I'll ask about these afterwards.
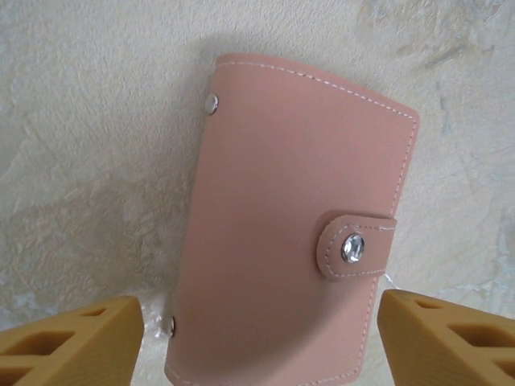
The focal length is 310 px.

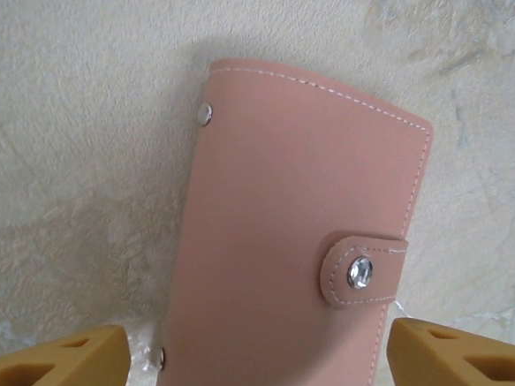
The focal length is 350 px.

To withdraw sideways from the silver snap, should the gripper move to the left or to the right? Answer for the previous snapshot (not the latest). left
